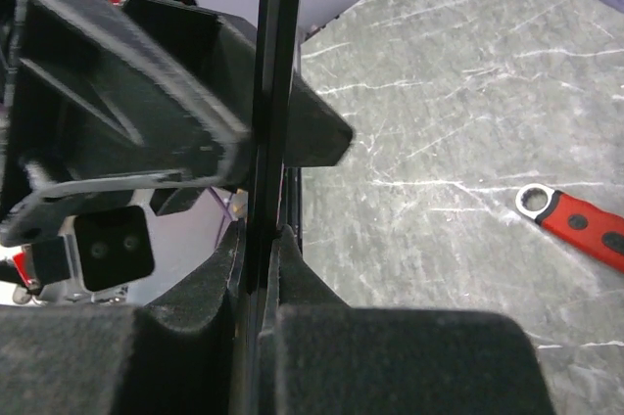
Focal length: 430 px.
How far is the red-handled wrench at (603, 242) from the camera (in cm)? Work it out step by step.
Physical span ≈ 3.6 cm
Edge pixels: (596, 257), (618, 216)
Span in pixels = √((618 - 596)² + (257 - 216)²) = 47 px
Depth = focal length · physical span / span in pixels = 430 · 3.6 / 47 = 32.9 cm
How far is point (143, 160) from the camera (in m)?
0.109
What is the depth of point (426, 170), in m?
0.470
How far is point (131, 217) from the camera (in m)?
0.231
